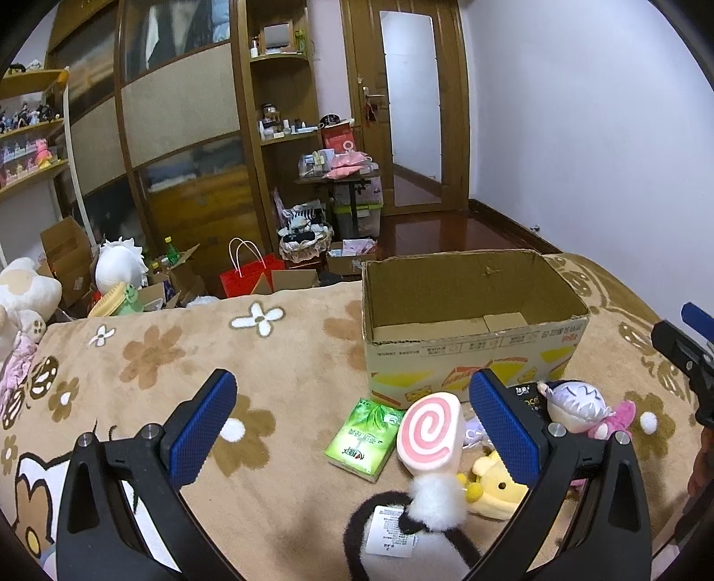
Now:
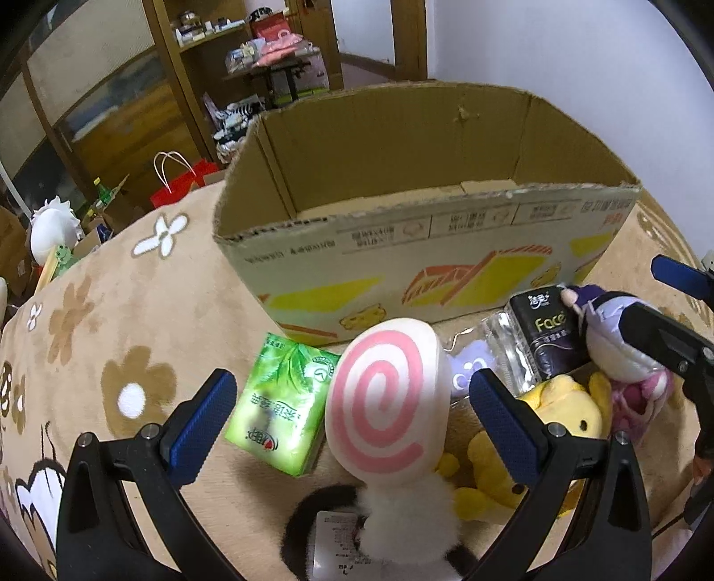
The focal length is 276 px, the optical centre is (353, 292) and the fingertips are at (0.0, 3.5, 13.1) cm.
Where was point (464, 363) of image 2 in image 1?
[472, 424]
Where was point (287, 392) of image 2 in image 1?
[373, 428]
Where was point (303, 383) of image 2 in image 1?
[382, 424]
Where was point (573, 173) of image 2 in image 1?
[554, 308]
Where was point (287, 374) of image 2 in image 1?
[373, 419]
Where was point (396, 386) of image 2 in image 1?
[437, 422]
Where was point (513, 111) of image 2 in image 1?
[522, 267]
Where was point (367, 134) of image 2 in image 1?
[429, 283]
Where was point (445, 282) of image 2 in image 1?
[465, 376]
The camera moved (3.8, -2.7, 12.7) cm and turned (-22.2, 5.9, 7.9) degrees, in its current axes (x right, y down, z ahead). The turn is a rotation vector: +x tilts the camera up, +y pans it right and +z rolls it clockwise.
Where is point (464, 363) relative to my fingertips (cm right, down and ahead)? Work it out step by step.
In image 1: (472, 424)
Lens distortion: too large to triangulate
Depth by eye ≈ 15.4 cm
Right of the camera ≈ 6.8 cm
Down from the camera ≈ 4.3 cm
Offset = (right, down, depth) - fingertips = (6.8, 4.3, 15.4) - (0.0, 3.5, 13.1) = (6.8, 0.8, 2.3) cm
Would closing now pinch that exact spot? no
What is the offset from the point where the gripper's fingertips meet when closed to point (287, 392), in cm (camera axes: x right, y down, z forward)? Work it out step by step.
In image 1: (373, 428)
Lens distortion: too large to triangulate
Depth by eye ≈ 14.0 cm
Right of the camera ≈ -3.6 cm
Down from the camera ≈ 5.4 cm
Offset = (right, down, depth) - fingertips = (-3.6, 5.4, 14.0) - (0.0, 3.5, 13.1) = (-3.6, 1.9, 0.9) cm
Would closing now pinch that exact spot? no
